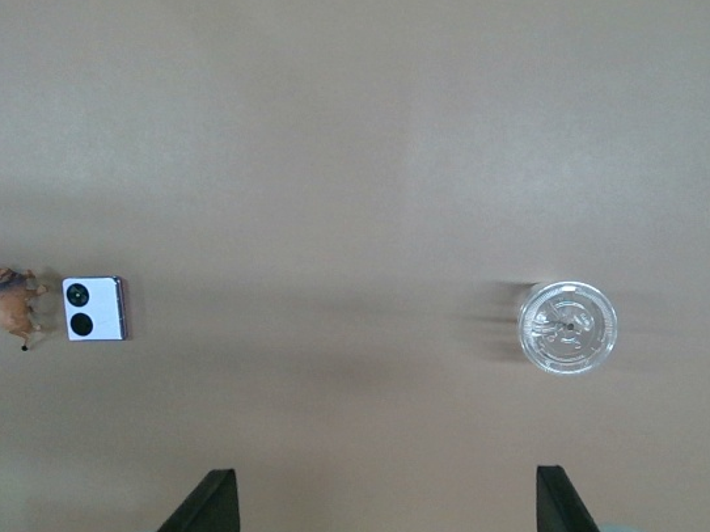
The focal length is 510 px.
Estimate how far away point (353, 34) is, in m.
0.623
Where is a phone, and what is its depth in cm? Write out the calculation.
Location: (94, 308)
Edge pixels: (93, 277), (95, 340)
Span in the image = √((95 - 93)² + (340 - 277)²) = 63 px
Real span ≈ 8.5 cm
Depth = focal length · real span / span in the image = 510 · 8.5 / 63 = 68.8 cm
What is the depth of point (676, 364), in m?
0.654
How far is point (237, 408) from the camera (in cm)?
70.3
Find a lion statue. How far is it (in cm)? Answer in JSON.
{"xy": [15, 307], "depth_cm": 66.8}
